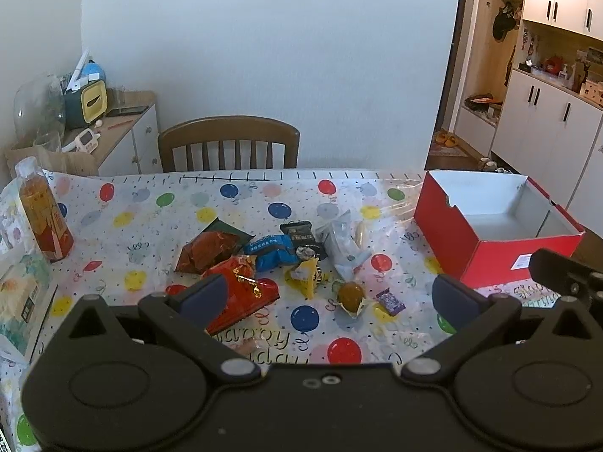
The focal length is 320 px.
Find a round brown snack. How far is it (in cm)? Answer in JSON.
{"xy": [351, 295], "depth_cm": 41.6}
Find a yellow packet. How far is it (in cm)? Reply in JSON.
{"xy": [307, 274], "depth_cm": 43.5}
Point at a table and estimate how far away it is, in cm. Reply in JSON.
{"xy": [255, 185], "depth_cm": 66.8}
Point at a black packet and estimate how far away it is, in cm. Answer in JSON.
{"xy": [300, 234], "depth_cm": 51.5}
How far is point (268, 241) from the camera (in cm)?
47.4
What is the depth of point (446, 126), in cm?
316.6
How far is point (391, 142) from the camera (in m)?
1.490
